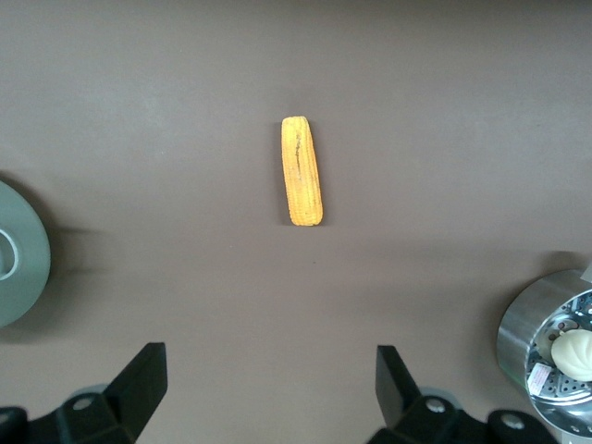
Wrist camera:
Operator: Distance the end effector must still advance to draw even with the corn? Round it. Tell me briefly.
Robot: 34 cm ahead.
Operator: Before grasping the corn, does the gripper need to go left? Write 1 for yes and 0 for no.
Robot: 0
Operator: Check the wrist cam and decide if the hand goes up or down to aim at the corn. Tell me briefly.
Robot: The gripper should go up.
